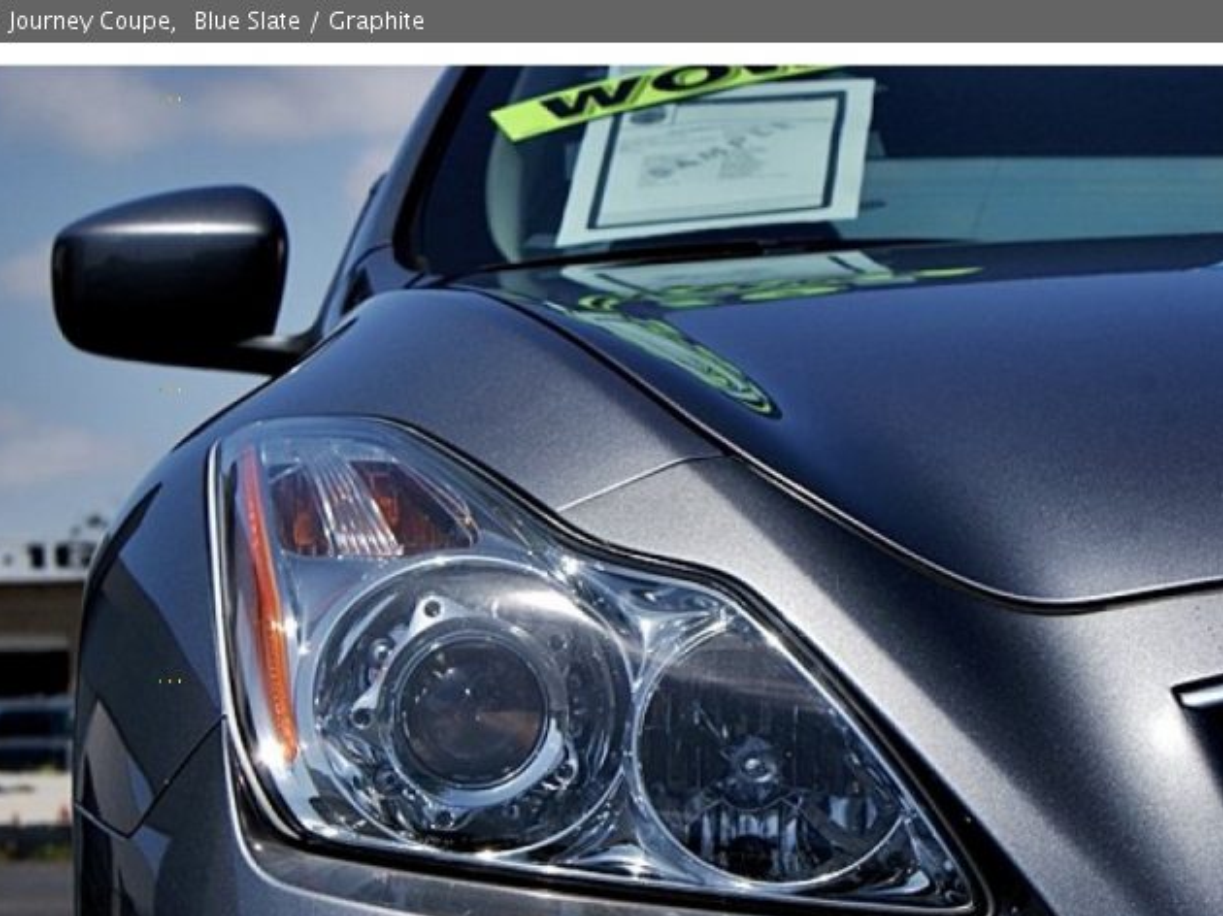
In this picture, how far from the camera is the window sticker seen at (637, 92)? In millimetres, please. 3113 mm.
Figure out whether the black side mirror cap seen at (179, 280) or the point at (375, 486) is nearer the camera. The point at (375, 486).
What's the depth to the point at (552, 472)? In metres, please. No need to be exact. 2.23 m.
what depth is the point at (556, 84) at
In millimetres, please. 3268 mm.
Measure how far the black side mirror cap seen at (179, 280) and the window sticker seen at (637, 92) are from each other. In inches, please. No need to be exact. 19 in.
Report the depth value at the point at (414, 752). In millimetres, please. 2164 mm.
